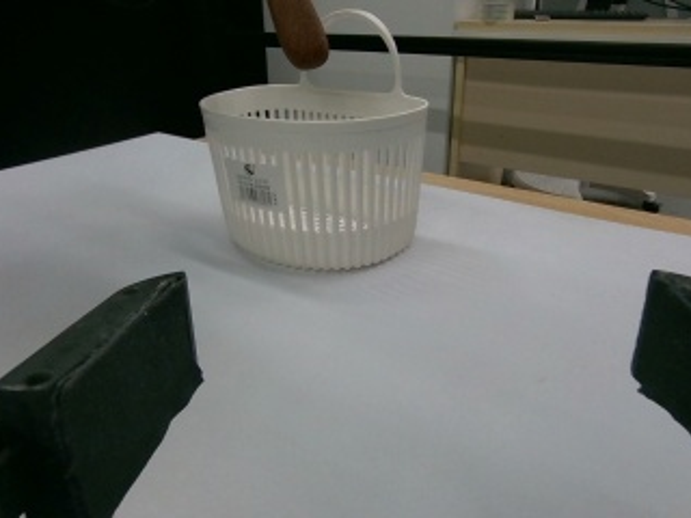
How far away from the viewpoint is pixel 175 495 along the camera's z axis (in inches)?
6.85

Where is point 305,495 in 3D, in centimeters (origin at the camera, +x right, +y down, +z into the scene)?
(-1.4, 8.6, 17.2)

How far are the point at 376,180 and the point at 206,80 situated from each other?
125.0 cm

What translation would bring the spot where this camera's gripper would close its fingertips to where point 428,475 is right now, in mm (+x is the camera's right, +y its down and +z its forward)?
(16, 76, 64)

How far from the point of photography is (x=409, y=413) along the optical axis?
0.204 m

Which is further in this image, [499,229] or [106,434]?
[499,229]

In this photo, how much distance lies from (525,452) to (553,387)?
0.143ft

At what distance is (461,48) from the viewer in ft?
3.611

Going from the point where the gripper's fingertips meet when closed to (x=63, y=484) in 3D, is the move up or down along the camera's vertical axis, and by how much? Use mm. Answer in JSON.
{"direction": "down", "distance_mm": 22}

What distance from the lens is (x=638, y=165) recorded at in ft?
4.073

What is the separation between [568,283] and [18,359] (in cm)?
31.6

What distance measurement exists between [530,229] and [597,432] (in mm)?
208

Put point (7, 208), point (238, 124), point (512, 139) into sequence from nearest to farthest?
point (238, 124) → point (7, 208) → point (512, 139)

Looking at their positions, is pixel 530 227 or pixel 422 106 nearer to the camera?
pixel 422 106

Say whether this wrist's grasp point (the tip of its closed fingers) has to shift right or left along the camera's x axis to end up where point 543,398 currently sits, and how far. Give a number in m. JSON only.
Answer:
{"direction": "right", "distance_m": 0.074}

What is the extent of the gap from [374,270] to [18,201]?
0.353m

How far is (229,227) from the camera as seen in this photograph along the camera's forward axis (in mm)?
345

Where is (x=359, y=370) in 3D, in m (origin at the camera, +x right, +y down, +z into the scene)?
(0.007, 0.055, 0.231)

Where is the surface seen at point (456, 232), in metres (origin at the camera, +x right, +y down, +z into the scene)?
(0.089, -0.022, 0.370)

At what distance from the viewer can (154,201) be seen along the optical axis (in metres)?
0.442

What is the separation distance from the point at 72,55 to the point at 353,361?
109.7cm

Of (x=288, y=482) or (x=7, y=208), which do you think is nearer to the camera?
(x=288, y=482)

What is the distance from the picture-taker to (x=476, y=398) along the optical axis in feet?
0.688

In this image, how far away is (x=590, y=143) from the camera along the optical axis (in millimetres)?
1286

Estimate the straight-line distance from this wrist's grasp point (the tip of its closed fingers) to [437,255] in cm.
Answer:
22.8

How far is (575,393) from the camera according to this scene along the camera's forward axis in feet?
0.687

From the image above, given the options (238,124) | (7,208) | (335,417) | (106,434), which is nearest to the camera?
(106,434)
